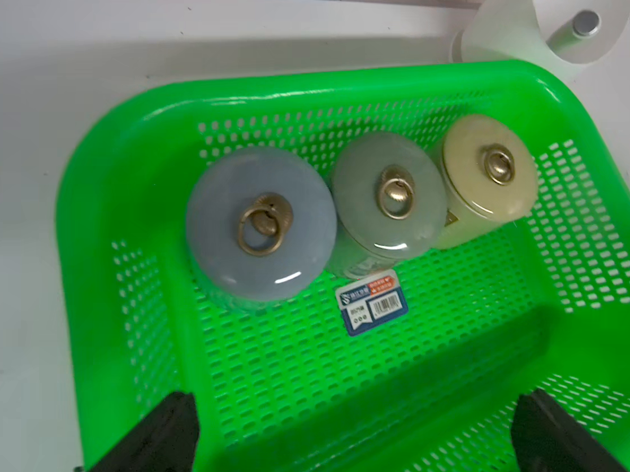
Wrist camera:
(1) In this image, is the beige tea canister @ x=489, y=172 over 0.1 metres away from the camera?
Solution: Yes
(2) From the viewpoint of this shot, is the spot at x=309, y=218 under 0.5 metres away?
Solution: Yes
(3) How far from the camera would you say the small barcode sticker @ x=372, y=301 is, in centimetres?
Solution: 30.3
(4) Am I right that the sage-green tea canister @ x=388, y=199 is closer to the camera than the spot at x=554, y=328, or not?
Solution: Yes
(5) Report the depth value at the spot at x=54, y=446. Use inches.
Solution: 9.5
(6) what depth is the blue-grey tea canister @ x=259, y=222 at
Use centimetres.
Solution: 19.5
